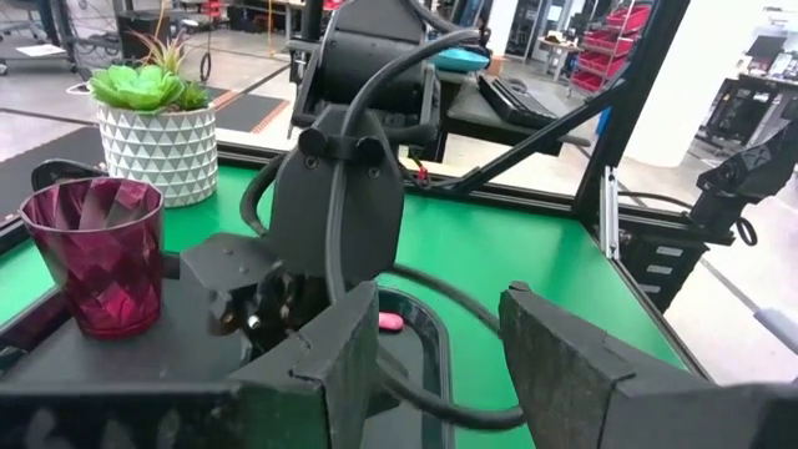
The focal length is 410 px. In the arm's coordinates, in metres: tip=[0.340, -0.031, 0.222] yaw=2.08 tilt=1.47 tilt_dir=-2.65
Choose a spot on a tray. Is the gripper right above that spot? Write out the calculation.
Tray: at (51, 356)
Where the gripper would land: below the image
Offset right in the image ≈ -0.268 m
Offset up in the image ≈ 0.164 m
Image right, in the arm's axes = (cos(yaw), sin(yaw)) = (cos(2.08), sin(2.08)) = (-0.487, 0.873)
Image up, in the arm's axes = (-sin(yaw), cos(yaw)) = (-0.873, -0.487)
Move = offset right · image right + offset up · image up = -0.268 · (-0.487, 0.873) + 0.164 · (-0.873, -0.487) = (-0.013, -0.314) m
Goal = tip + move = (0.340, -0.031) + (-0.013, -0.314) = (0.327, -0.345) m
Distance to move = √((-0.013)² + (-0.314)²) = 0.314 m
Lined up (within 0.02 m)? 0.314 ≥ 0.02, so no
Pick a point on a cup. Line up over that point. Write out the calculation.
Cup: at (92, 218)
Where the gripper would land: below the image
Offset right in the image ≈ -0.280 m
Offset up in the image ≈ 0.250 m
Image right, in the arm's axes = (cos(yaw), sin(yaw)) = (cos(2.08), sin(2.08)) = (-0.487, 0.873)
Image up, in the arm's axes = (-sin(yaw), cos(yaw)) = (-0.873, -0.487)
Move = offset right · image right + offset up · image up = -0.280 · (-0.487, 0.873) + 0.250 · (-0.873, -0.487) = (-0.082, -0.366) m
Goal = tip + move = (0.340, -0.031) + (-0.082, -0.366) = (0.258, -0.397) m
Distance to move = √((-0.082)² + (-0.366)²) = 0.375 m
Lined up to begin with (within 0.02 m)? 0.375 ≥ 0.02, so no
